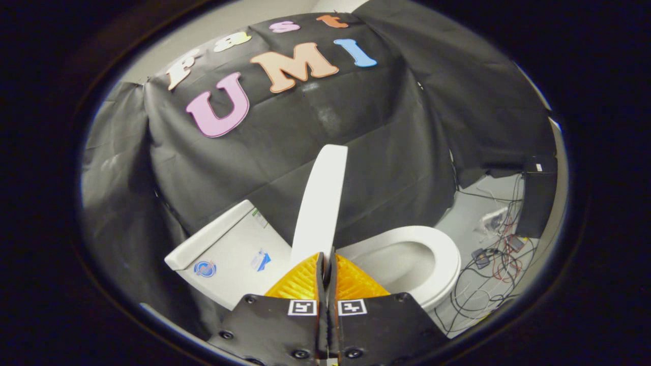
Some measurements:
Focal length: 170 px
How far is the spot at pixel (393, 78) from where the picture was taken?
66.1 cm

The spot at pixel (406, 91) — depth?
69.9 cm

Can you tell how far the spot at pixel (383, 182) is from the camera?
74.6 cm

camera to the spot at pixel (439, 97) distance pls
69.2 cm

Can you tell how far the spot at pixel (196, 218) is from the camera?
55.3 cm

